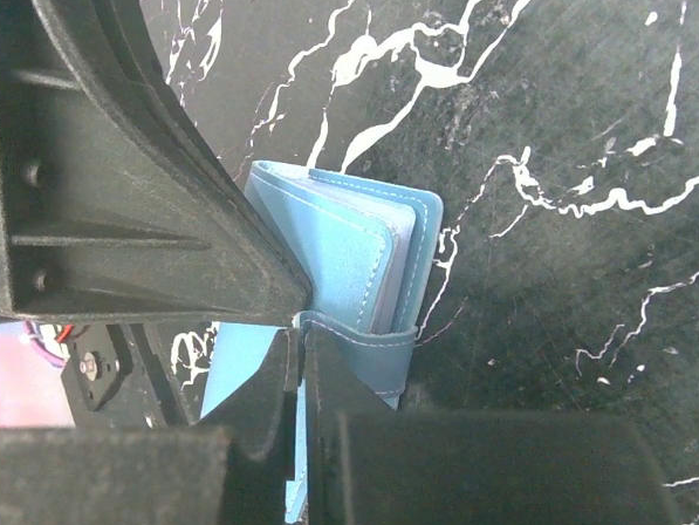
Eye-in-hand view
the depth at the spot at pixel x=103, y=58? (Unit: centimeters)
11.4 centimeters.
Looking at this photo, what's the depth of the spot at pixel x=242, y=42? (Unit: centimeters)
21.6 centimeters.
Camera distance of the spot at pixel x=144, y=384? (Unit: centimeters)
30.1 centimeters.
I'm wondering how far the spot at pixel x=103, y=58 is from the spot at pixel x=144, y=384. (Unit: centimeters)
23.4 centimeters.
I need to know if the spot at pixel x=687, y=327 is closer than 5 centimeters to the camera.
No.
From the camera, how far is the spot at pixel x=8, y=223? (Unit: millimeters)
116 millimeters.
